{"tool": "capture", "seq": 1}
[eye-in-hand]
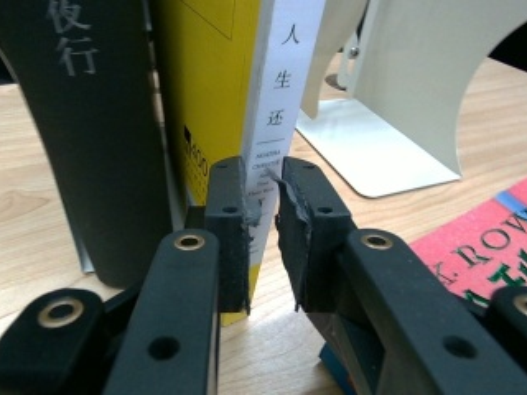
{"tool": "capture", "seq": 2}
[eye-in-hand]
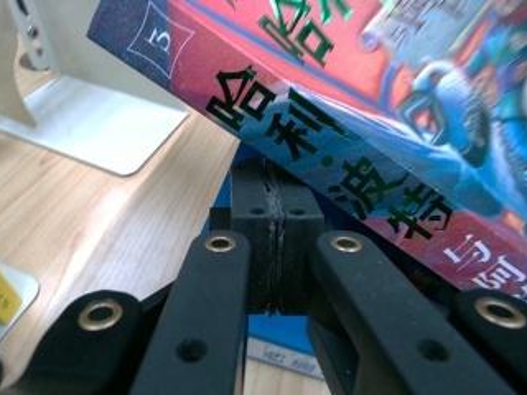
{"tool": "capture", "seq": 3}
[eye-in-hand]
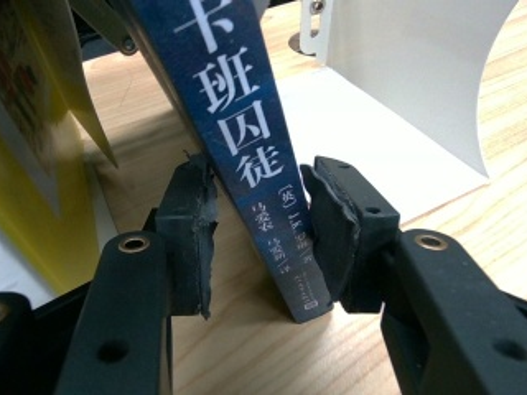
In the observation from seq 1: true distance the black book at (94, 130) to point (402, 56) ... 0.260 metres
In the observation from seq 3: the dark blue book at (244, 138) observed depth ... 0.077 metres
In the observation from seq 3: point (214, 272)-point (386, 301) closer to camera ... Point (386, 301)
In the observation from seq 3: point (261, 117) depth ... 0.075 metres
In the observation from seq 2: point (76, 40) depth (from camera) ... 0.281 metres
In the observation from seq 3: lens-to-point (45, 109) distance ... 0.139 metres
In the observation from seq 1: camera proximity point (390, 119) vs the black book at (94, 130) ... The black book at (94, 130)
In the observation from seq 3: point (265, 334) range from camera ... 0.133 metres
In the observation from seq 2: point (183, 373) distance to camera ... 0.045 metres
